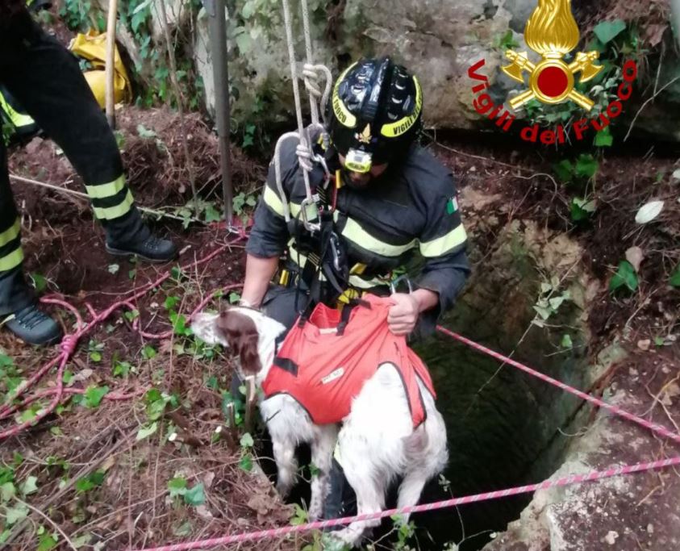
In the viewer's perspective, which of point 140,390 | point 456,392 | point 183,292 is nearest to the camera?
point 140,390

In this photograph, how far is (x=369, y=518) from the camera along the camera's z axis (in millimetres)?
2160

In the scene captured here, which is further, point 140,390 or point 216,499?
point 140,390

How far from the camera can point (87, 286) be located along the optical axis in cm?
357

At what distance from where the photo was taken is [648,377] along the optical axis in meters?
2.64

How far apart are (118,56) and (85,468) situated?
367cm

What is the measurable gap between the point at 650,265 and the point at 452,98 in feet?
5.30

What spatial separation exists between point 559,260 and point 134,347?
8.21ft

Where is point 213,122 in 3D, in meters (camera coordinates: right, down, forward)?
(-0.96, -1.16, 4.29)

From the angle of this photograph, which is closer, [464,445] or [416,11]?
[416,11]

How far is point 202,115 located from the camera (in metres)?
4.36

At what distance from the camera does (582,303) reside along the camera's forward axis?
124 inches

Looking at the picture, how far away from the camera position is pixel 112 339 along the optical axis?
3271 mm

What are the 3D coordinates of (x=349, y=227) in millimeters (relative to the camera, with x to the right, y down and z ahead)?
(43, -214, 2557)

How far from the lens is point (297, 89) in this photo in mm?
2242

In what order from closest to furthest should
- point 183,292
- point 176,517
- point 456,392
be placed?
point 176,517 → point 183,292 → point 456,392

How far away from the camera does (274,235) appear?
9.10 ft

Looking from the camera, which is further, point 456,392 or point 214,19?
point 456,392

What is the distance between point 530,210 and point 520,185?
19 cm

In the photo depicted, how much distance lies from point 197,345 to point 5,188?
1.30 metres

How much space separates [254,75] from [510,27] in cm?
169

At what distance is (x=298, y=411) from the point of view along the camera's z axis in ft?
8.33

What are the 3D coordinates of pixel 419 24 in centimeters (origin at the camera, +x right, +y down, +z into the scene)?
(50, -159, 361)
